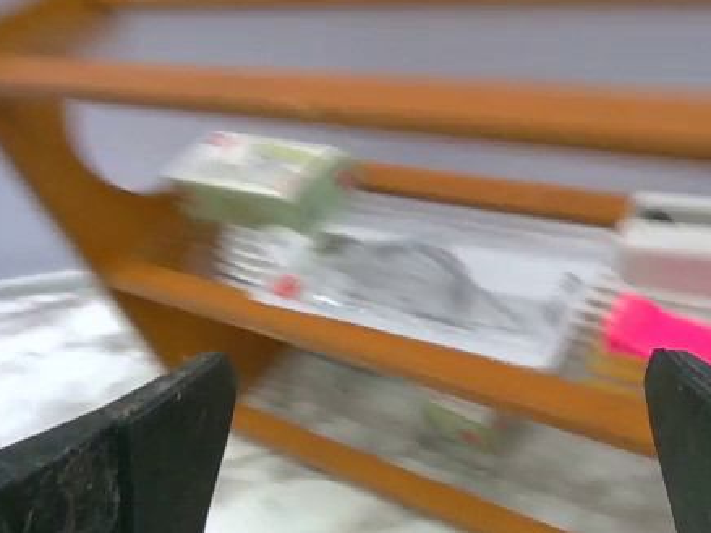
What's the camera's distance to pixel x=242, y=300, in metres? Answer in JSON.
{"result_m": 0.381}

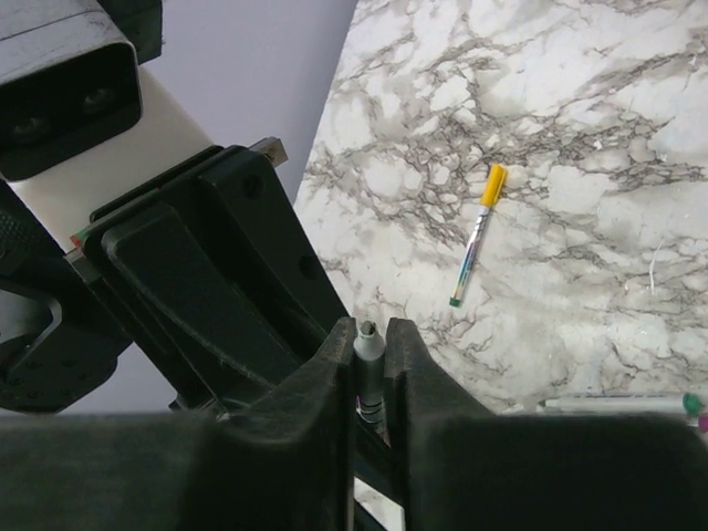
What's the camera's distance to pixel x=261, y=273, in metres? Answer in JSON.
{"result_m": 0.162}

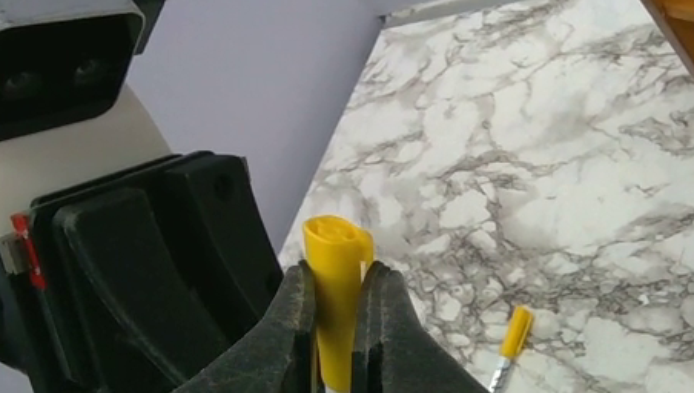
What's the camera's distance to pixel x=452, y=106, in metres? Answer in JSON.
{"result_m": 0.705}

